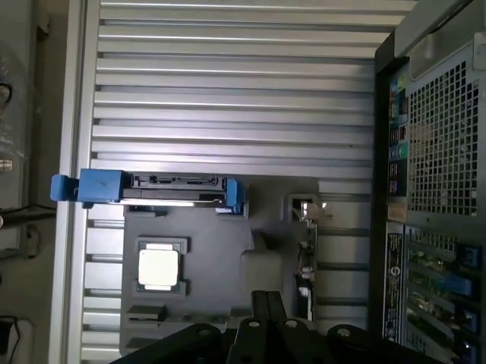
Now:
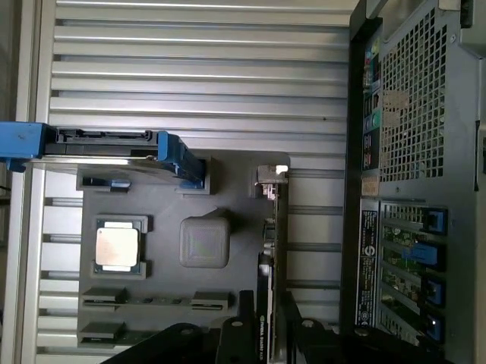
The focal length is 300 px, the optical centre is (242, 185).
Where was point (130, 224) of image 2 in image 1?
[170, 246]
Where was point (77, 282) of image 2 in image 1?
[119, 299]
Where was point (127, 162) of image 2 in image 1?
[192, 204]
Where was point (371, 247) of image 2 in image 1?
[397, 268]
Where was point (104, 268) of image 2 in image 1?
[146, 287]
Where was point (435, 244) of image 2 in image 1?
[469, 276]
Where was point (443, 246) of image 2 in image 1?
[477, 279]
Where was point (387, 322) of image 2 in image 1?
[414, 339]
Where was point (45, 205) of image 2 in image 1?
[87, 227]
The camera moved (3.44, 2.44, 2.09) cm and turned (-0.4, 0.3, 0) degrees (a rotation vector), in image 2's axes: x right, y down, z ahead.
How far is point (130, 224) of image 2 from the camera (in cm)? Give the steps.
Match in image 1: (170, 246)
Lens distortion: small
Corrected for the turn = (170, 246) rotated by (0.4, -0.3, 0) degrees = (168, 244)
Shift in x = 168 - 130 = 38 px
Pixels from centre = 168 - 242 = -74 px
Depth = (focal length × move right - pixels from centre × move ahead) / shift = (300 × 3.44 - (-74) × 2.09) / 38 = (1032 - (-154.66)) / 38 = 1186.66 / 38 = 31.2 cm
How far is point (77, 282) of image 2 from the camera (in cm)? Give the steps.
Match in image 1: (119, 299)
Lens distortion: small
Corrected for the turn = (119, 299) rotated by (0.4, -0.3, 0) degrees = (117, 297)
Shift in x = 117 - 77 = 40 px
Pixels from centre = 117 - 242 = -125 px
Depth = (focal length × move right - pixels from centre × move ahead) / shift = (300 × 3.44 - (-125) × 2.09) / 40 = (1032 - (-261.25)) / 40 = 1293.25 / 40 = 32.3 cm
